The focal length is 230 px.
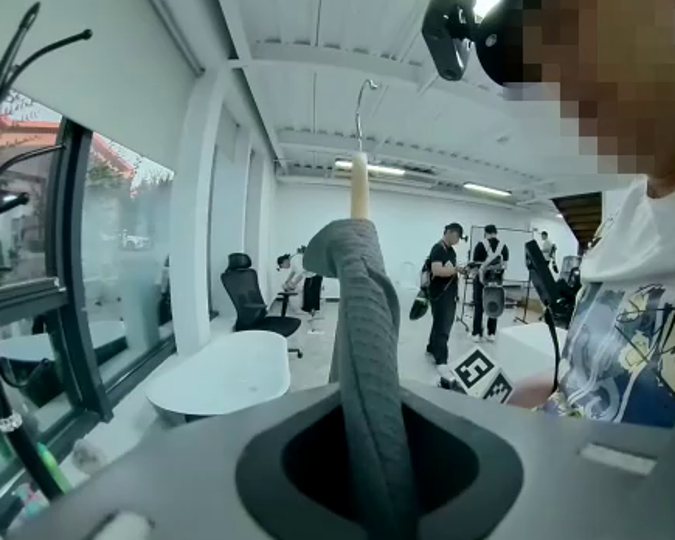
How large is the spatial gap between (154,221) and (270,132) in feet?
6.432

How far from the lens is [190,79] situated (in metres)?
1.279

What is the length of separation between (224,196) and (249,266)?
0.810 meters

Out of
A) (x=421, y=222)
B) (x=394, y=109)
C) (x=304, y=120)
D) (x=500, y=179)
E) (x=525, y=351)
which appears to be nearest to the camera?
(x=525, y=351)

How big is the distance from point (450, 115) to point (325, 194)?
2632 millimetres

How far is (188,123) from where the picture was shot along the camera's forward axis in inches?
54.40

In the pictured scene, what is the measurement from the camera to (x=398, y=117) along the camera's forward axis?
2417mm

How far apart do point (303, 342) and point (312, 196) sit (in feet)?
8.730

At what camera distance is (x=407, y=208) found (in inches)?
171.35

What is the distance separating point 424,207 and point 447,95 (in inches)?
114.21

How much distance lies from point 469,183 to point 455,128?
1.671 metres

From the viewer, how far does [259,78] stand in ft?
5.773

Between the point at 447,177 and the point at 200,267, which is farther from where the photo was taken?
the point at 447,177

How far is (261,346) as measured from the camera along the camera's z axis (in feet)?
5.655

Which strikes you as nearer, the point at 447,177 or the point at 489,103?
the point at 489,103

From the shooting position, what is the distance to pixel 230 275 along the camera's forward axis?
228.1 centimetres

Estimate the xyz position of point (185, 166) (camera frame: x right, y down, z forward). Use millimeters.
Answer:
(-1055, -693, 1420)

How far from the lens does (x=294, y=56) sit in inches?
56.63

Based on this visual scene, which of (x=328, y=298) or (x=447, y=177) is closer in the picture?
(x=447, y=177)

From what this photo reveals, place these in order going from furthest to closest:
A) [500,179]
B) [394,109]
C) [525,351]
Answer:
[500,179] → [394,109] → [525,351]

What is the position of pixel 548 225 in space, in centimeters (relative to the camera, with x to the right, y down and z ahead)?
(519.4, -112.0, 438.6)

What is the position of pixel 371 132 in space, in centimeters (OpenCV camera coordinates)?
(42.2, -186.7, 287.8)

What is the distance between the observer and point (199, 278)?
62.25 inches
